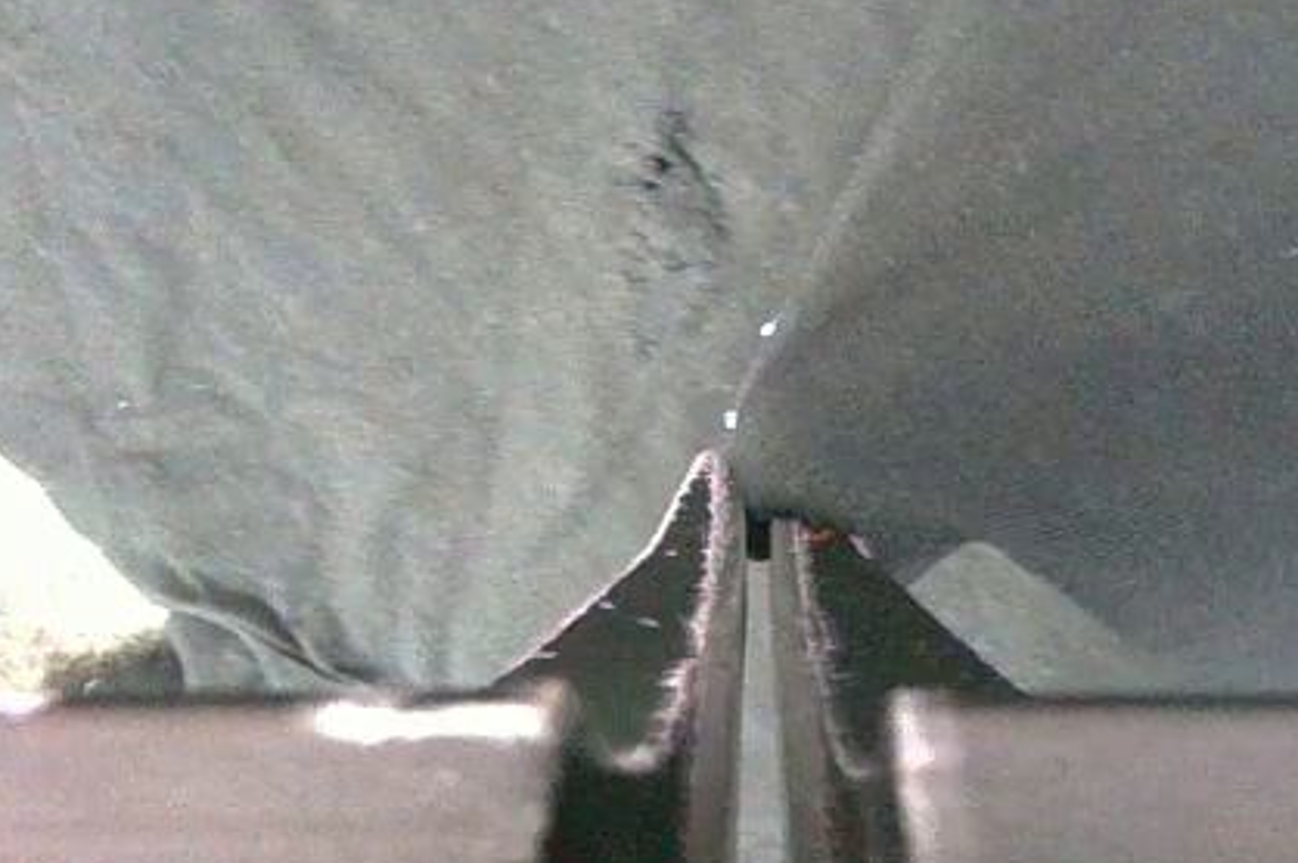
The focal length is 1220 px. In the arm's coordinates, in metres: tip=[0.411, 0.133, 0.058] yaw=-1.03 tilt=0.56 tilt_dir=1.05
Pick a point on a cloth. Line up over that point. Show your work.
Cloth: at (327, 32)
Spot straight below the gripper: (841, 350)
Gap right in the picture ~ -0.087 m
Gap up in the picture ~ 0.044 m
Picture right, in the arm's axes = (cos(yaw), sin(yaw)) = (cos(-1.03), sin(-1.03)) = (0.515, -0.857)
Picture up, in the arm's axes = (-sin(yaw), cos(yaw)) = (0.857, 0.515)
Move = gap right * picture right + gap up * picture up = -0.087 * (0.515, -0.857) + 0.044 * (0.857, 0.515) = (-0.007, 0.097) m
Target = tip + move = (0.411, 0.133) + (-0.007, 0.097) = (0.404, 0.230) m
Distance to move = sqrt((-0.007)**2 + 0.097**2) = 0.097 m
Lined up before the move (within 0.02 m)? 0.097 >= 0.02, so no
